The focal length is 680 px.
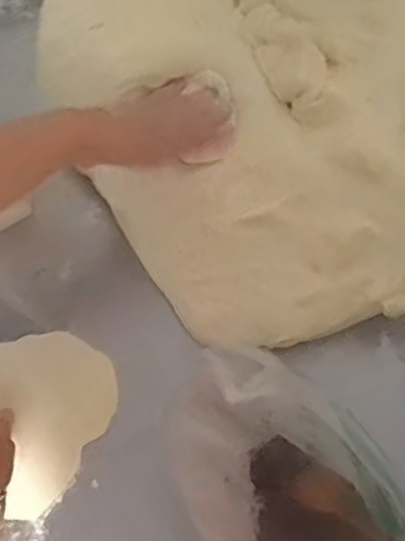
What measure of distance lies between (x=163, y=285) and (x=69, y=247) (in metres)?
0.106

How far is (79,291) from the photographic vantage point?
648mm

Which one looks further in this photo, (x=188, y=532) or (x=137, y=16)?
(x=137, y=16)

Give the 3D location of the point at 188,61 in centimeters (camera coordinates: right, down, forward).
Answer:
(-1.3, -19.1, 62.5)

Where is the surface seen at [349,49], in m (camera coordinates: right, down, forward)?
(0.131, -0.197, 0.607)

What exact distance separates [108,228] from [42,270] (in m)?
0.075

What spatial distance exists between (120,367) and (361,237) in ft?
0.800

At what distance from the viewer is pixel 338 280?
22.89 inches

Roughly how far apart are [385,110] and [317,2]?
0.396 ft

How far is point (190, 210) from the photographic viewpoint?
1.955ft

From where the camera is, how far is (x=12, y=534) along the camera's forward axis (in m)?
0.576

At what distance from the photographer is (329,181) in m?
0.580

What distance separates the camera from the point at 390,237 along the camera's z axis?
58.1 cm

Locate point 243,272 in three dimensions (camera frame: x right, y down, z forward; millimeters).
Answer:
(36, 2, 594)

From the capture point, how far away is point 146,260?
63.0cm

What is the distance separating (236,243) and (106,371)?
0.549 ft

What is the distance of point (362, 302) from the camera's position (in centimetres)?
58.0

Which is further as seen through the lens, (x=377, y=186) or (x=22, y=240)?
(x=22, y=240)

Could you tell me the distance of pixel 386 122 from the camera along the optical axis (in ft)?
1.932

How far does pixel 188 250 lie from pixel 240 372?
11.9 centimetres
